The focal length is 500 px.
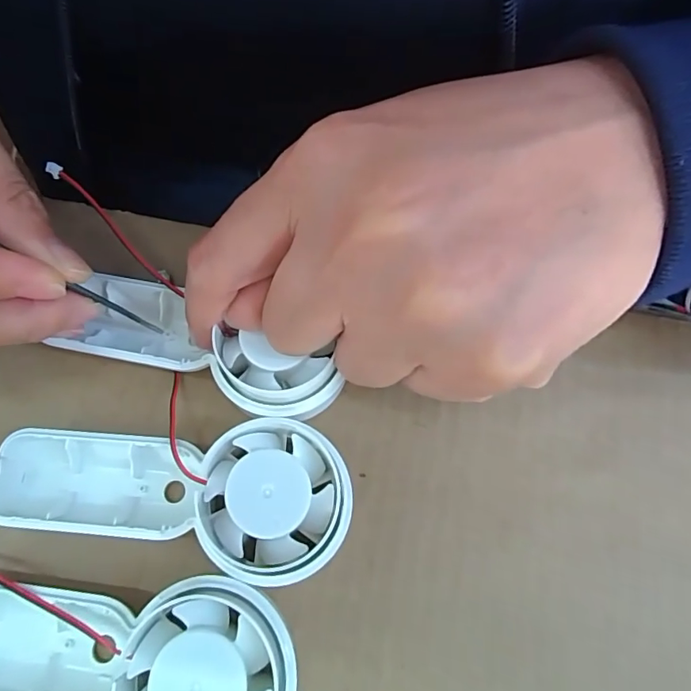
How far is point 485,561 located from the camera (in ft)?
0.525

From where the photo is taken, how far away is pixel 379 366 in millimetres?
135

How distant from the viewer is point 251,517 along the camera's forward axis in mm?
135

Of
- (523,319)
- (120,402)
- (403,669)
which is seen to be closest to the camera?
(523,319)

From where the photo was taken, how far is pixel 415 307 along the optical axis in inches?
4.27

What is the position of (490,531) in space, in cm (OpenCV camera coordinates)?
(4.4, 5.8, 16.4)

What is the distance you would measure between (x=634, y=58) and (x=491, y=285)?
0.201ft

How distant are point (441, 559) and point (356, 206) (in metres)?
0.112

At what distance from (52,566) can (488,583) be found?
5.38 inches

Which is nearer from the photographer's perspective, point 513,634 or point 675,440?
point 513,634

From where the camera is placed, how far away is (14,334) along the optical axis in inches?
5.09

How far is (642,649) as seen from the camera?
0.508 ft

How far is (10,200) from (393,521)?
0.150 metres

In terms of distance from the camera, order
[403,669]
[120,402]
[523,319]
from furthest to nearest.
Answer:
[120,402] → [403,669] → [523,319]

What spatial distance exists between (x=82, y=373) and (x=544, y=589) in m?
0.169

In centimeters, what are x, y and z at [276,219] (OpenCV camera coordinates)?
(-1.8, -3.1, 12.3)

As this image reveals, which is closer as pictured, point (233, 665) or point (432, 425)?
point (233, 665)

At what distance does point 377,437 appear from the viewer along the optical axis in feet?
0.565

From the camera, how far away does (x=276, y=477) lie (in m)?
0.140

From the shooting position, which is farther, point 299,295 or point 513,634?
point 513,634

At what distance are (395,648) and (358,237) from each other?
0.119 meters

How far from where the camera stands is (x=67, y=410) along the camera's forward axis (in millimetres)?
167

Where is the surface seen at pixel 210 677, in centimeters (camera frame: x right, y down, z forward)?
(-3.4, 8.2, 12.0)
